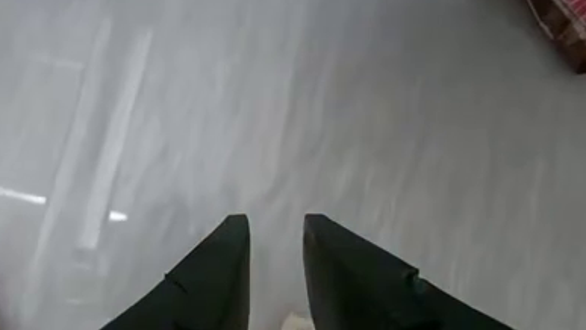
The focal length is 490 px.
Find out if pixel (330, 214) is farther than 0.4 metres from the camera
no
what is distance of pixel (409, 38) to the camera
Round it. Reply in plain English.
Maybe 0.27 metres.
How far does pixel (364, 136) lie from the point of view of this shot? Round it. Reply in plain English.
The camera is 0.25 metres from pixel (364, 136).
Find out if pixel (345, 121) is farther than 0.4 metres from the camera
no
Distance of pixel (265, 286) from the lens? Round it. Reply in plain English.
Roughly 0.23 metres.
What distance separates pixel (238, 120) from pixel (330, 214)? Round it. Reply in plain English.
Straight line: 0.06 metres.
